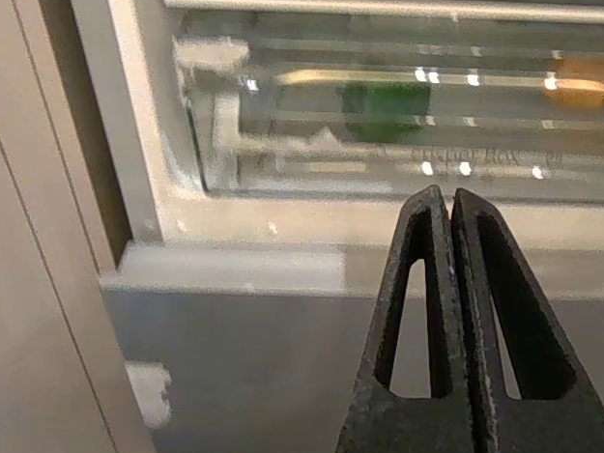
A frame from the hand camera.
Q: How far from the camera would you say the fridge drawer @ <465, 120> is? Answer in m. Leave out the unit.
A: 0.502
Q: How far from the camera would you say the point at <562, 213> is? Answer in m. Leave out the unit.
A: 0.527
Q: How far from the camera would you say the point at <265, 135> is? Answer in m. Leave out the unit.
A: 0.529
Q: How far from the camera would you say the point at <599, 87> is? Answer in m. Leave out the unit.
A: 0.473
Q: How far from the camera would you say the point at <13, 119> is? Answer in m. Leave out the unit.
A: 0.562
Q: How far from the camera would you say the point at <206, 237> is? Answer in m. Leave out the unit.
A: 0.585
